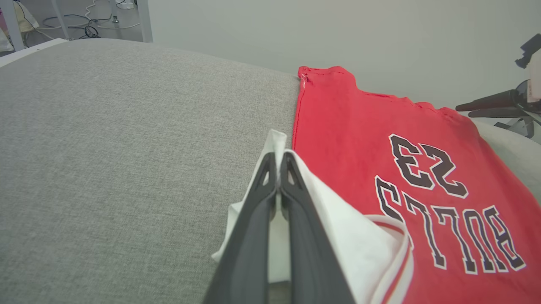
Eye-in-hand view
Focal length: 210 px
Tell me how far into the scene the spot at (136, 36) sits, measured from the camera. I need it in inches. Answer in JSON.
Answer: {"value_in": 45.1}
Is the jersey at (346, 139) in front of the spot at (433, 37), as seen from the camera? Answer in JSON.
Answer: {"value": true}
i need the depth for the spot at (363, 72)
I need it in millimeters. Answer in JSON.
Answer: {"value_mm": 586}
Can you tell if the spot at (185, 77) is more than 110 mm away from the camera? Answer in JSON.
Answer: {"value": true}
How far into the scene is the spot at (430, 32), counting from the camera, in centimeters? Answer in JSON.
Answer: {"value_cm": 49.8}
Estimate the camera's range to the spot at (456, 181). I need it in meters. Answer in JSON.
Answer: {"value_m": 0.236}
